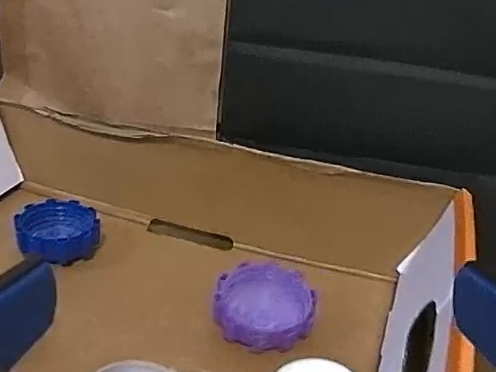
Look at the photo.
1. Okay, the purple cap located at column 262, row 300 versus the box located at column 189, row 208: which one's closer to the camera?
[A] the purple cap
[B] the box
A
2. Set the gripper width for the purple cap located at column 262, row 300: how wide is it?
[A] 0.10 meters
[B] 0.05 meters
B
